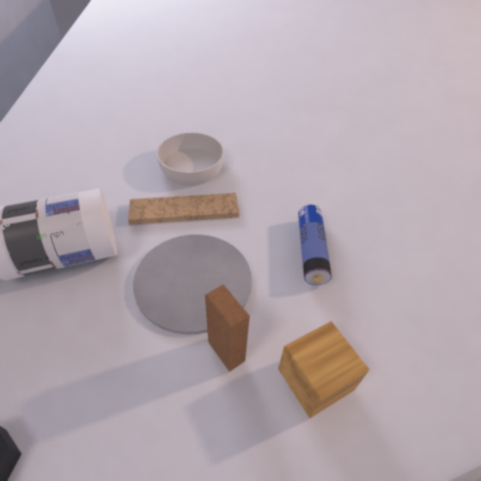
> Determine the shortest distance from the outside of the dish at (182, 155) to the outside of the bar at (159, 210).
18 mm
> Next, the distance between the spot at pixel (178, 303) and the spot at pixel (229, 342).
73 mm
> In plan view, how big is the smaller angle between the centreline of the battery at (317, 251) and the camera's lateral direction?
88°
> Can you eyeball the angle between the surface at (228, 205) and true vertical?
90°
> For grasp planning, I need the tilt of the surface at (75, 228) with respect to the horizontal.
46°
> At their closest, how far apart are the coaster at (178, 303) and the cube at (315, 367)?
48 mm
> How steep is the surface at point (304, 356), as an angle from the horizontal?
0°
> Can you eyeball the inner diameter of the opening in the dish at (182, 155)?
63 mm
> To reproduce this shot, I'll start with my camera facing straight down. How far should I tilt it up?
41°
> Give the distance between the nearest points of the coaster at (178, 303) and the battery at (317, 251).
40 mm
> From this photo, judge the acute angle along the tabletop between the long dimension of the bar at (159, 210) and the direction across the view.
7°
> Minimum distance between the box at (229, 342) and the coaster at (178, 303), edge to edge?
5 mm
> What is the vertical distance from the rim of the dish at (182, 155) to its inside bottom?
17 mm
